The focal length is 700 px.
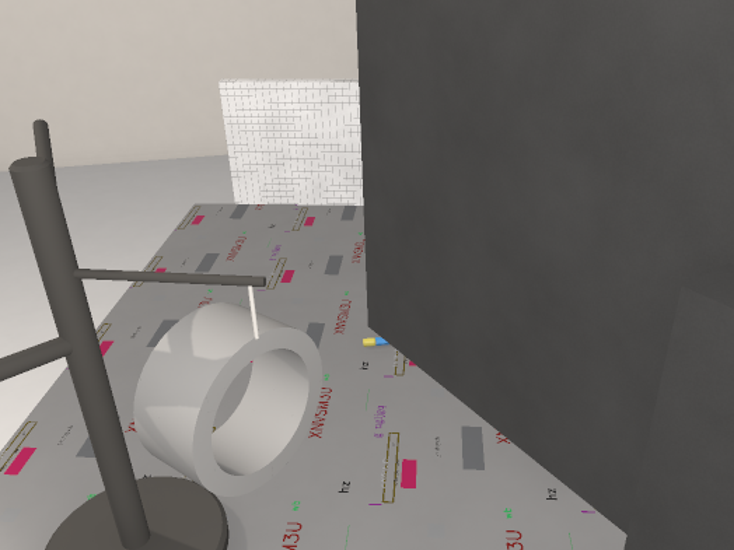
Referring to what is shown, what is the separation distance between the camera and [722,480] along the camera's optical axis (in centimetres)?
22.0

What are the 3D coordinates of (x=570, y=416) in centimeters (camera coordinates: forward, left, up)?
(31.4, -9.3, -6.5)

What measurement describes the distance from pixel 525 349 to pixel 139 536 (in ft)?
0.96

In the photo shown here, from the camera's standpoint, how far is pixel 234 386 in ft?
2.07

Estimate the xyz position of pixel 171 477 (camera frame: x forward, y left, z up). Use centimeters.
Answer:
(51.6, 14.3, -14.9)

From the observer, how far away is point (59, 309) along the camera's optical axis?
37.2 centimetres

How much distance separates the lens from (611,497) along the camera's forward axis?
1.006ft

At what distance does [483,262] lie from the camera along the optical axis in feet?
1.10

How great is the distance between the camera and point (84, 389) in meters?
0.40

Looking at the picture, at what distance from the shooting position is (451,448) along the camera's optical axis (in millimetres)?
551

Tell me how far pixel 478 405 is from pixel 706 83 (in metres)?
0.21

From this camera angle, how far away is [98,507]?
0.49 m

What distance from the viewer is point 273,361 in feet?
1.44

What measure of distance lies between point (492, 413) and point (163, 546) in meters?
0.24

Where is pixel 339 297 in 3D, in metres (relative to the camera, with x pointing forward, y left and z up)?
(0.764, 0.029, -0.025)
